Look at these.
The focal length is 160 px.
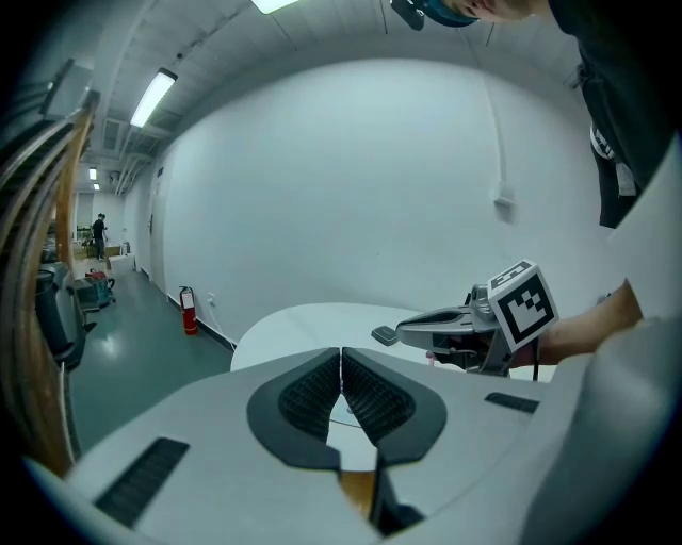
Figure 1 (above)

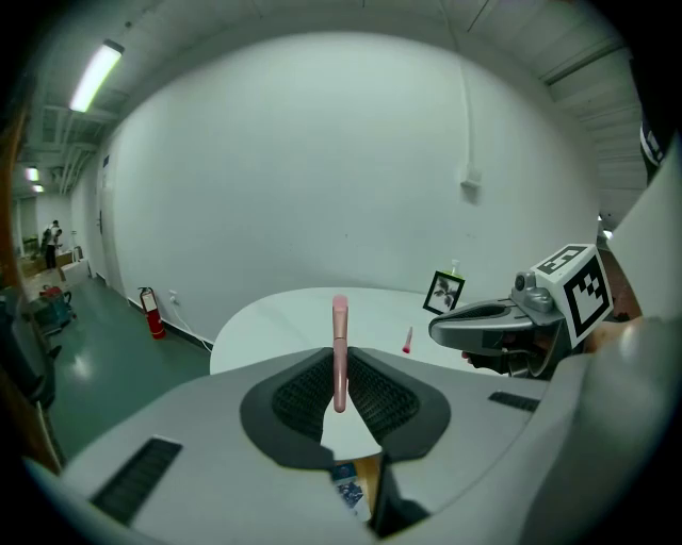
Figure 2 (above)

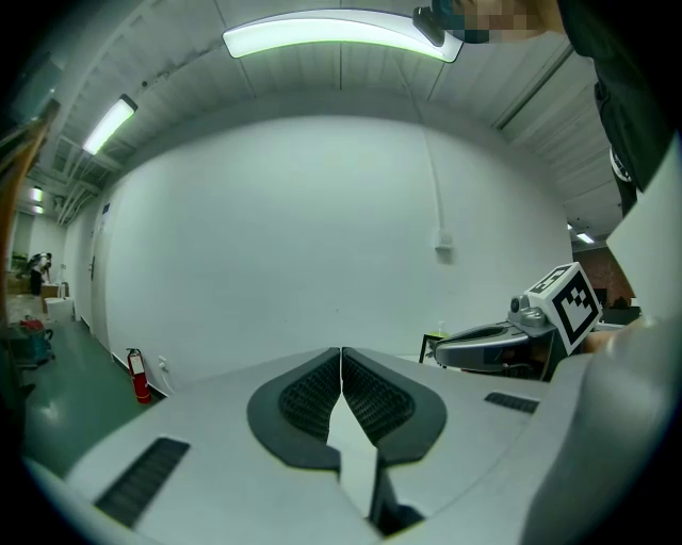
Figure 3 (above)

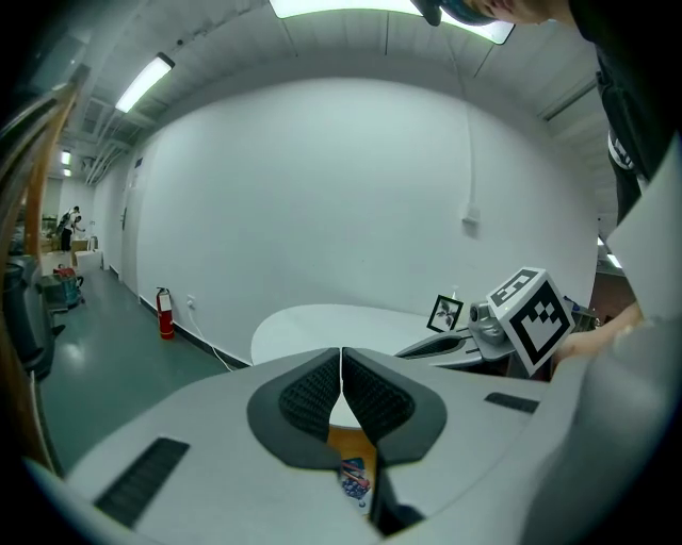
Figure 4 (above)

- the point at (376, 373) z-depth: 7 centimetres
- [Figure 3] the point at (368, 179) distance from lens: 80 centimetres
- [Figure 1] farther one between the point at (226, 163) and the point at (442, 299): the point at (226, 163)
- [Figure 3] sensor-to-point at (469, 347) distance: 13 centimetres
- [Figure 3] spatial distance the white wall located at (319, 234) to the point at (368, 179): 41 centimetres
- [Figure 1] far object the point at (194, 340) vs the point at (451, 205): the point at (194, 340)
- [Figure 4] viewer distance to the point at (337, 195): 80 centimetres
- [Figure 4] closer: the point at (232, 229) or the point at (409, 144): the point at (409, 144)
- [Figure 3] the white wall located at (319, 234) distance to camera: 78 centimetres
